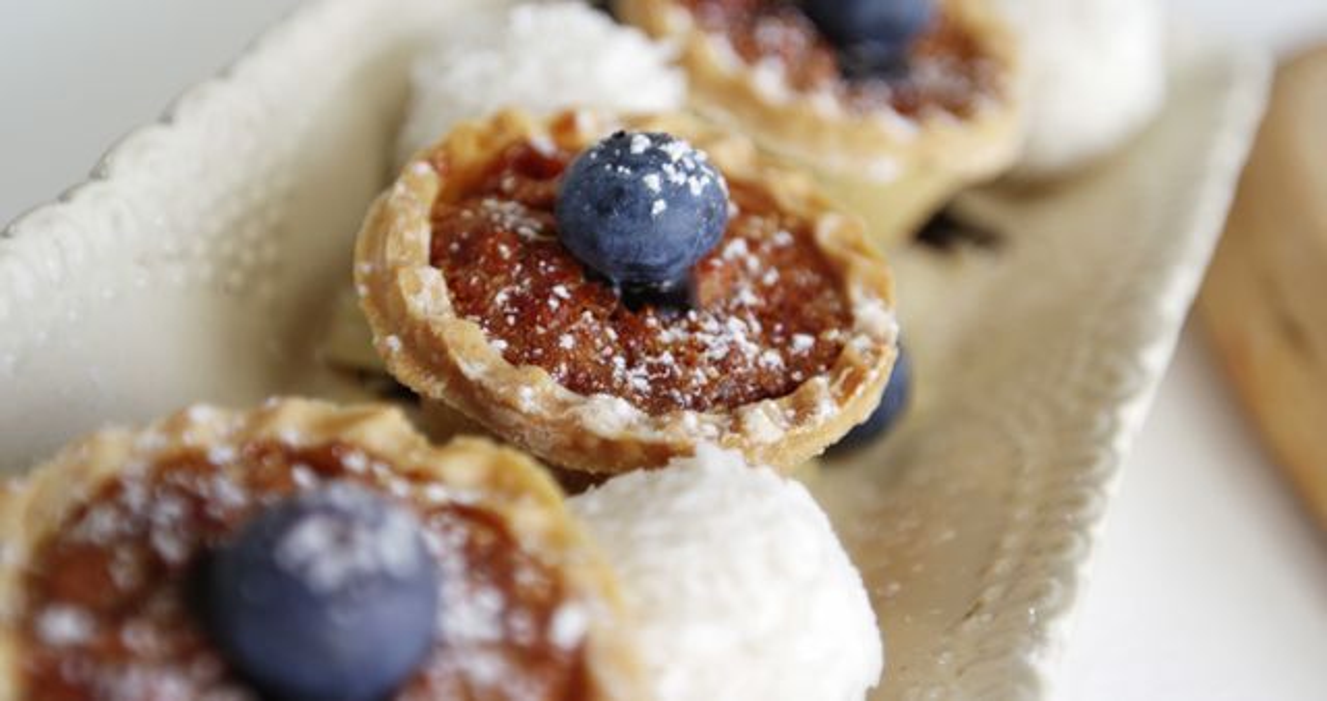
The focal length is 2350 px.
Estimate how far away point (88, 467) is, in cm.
17.4
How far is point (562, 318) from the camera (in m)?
0.203
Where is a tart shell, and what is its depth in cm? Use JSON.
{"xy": [608, 419], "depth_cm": 19.7}
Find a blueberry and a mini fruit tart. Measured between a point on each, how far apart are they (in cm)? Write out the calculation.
Blueberry: pixel (641, 210), depth ≈ 19.9 cm
Mini fruit tart: pixel (625, 291), depth ≈ 20.7 cm
Offset in the image plane ≈ 0.7 cm
Depth offset = 20.7 - 19.9 = 0.8 cm
Straight-line distance = √(offset in the image plane² + depth offset²) = √(0.7² + 0.8²) = 1.1 cm
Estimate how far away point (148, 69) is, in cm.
26.7
